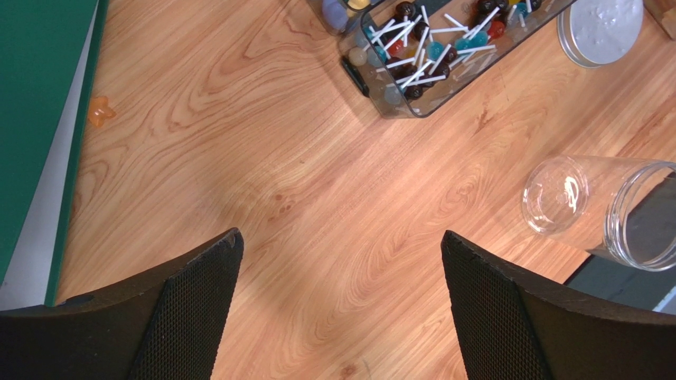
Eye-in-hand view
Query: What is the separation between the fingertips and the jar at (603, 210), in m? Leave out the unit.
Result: 0.242
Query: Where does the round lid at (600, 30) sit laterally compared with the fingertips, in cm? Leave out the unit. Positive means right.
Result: 23.9
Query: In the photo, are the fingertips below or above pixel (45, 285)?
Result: Above.
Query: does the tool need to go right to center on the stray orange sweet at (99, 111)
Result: Nope.
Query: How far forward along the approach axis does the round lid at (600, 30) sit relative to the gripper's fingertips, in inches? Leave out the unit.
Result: 9.5
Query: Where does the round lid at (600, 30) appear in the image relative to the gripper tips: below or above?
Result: Above.
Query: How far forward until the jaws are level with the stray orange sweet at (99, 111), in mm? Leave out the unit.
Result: 112
